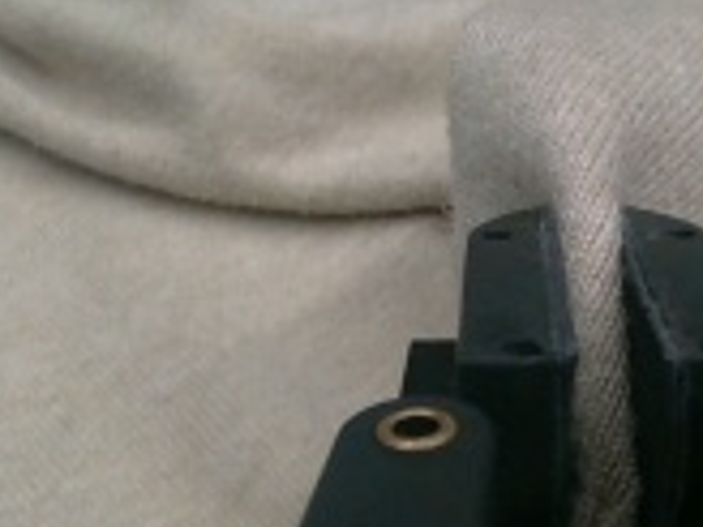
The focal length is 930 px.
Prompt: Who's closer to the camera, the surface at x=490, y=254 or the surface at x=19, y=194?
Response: surface at x=490, y=254

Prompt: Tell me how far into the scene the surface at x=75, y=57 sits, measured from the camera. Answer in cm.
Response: 21.1

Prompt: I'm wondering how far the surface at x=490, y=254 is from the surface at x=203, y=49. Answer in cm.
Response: 11.6

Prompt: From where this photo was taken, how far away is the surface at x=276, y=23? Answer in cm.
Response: 20.3

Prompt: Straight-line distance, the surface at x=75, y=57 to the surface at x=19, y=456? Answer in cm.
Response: 9.2

